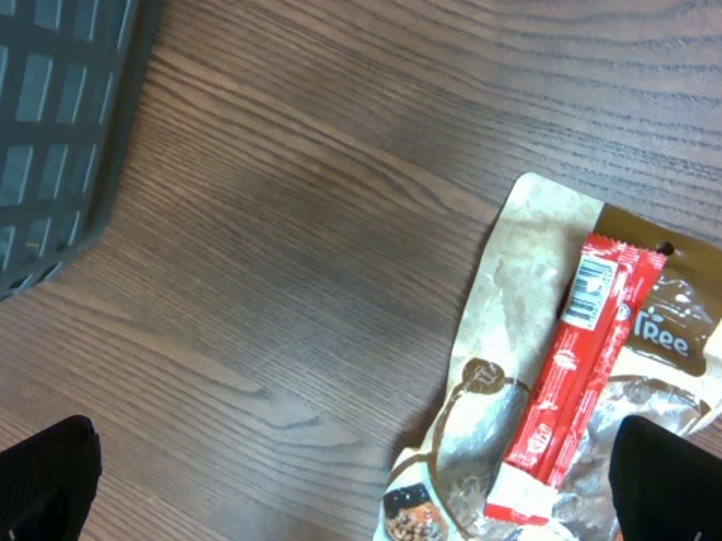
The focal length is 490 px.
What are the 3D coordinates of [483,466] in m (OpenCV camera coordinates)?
(0.068, 0.109, 0.272)

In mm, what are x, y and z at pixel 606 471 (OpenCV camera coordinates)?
(42, 35, 85)

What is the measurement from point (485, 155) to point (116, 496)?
345 mm

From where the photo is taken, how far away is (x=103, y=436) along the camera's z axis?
33.9 centimetres

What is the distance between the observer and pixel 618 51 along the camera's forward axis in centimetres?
23.5

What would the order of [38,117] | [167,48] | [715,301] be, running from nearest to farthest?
[38,117], [715,301], [167,48]

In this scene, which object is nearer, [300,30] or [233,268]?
[300,30]

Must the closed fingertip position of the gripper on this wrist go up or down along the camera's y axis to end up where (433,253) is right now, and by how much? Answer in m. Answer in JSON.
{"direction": "up", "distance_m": 0.043}

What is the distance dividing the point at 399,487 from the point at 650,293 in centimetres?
16.9

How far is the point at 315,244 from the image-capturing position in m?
0.281

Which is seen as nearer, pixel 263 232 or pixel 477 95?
pixel 477 95

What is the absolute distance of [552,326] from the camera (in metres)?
0.245

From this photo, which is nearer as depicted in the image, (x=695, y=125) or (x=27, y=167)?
(x=27, y=167)

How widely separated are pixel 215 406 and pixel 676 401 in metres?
0.260

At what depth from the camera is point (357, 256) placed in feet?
0.912

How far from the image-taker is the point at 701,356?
233 millimetres

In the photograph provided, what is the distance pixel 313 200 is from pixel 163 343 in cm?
13.9

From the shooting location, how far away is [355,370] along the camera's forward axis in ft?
0.963

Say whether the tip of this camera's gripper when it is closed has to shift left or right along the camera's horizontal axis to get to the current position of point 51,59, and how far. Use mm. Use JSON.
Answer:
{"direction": "left", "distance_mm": 116}

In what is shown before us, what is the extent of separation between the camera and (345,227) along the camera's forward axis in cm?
27.5

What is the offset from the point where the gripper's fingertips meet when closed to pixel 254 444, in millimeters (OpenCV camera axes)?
(-66, 80, 223)

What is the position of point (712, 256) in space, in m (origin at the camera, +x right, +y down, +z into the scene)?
(0.172, -0.007, 0.242)

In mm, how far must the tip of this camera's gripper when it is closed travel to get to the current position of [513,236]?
185

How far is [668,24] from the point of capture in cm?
22.9

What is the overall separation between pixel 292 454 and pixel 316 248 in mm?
137

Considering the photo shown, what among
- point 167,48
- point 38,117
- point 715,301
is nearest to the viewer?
point 38,117

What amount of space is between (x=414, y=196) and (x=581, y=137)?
3.43 inches
